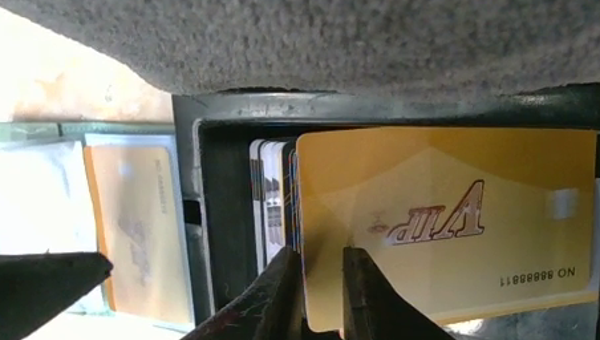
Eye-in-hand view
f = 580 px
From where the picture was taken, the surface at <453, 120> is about 13.0 centimetres away.
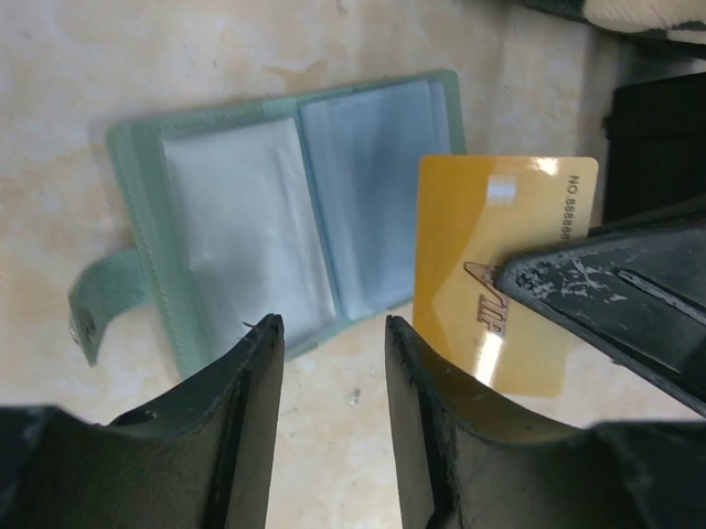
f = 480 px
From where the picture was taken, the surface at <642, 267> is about 14.6 centimetres away.
